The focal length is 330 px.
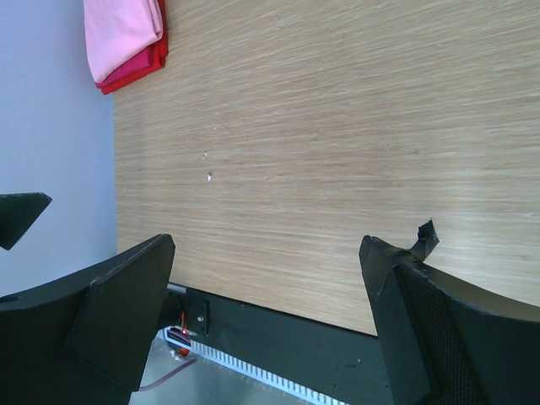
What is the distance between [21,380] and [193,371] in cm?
68.8

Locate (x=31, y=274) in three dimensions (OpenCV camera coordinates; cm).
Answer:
(-54.2, 16.4, 73.9)

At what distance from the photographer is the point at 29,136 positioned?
0.72 metres

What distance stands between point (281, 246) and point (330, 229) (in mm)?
93

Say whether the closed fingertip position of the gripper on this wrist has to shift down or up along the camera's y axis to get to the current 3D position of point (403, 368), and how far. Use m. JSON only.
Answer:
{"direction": "down", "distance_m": 0.034}

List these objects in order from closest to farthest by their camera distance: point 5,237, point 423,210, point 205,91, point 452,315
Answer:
1. point 452,315
2. point 5,237
3. point 423,210
4. point 205,91

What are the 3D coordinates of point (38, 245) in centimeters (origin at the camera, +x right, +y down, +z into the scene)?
(-53.2, 10.0, 74.6)

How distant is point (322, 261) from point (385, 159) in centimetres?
17.1

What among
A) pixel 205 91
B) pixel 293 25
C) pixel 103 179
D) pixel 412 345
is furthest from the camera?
pixel 103 179

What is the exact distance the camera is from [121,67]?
28.59 inches

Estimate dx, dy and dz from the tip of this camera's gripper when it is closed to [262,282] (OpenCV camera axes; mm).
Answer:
(-12, 118, 410)

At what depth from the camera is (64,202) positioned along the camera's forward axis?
0.78 meters

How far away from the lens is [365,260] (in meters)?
0.15

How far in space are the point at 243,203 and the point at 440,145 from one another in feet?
1.05

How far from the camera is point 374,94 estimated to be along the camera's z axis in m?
0.44

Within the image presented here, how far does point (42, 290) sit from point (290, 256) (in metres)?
0.46

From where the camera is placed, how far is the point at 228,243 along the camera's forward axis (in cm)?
60.3

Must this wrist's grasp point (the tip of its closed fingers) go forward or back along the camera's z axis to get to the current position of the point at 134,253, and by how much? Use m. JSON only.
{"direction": "back", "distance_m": 0.036}

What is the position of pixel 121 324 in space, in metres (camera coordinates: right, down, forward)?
(-0.045, 0.037, 0.099)

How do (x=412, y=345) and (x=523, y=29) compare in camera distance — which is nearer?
(x=412, y=345)

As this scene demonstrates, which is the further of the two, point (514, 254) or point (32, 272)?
point (32, 272)

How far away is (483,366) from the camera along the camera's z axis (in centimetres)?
6.5

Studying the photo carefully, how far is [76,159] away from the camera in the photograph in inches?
31.54

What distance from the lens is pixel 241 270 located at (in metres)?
0.59

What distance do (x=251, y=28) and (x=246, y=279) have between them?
1.411ft

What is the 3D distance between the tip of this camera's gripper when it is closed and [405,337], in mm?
69

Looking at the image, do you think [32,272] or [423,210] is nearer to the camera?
[423,210]
